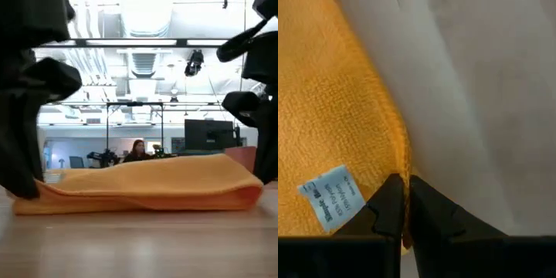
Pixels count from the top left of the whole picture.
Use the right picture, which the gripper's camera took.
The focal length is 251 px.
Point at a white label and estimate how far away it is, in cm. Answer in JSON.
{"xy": [331, 197], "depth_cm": 11.8}
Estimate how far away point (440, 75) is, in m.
0.118
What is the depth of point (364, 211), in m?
0.071
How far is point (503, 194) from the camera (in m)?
0.107
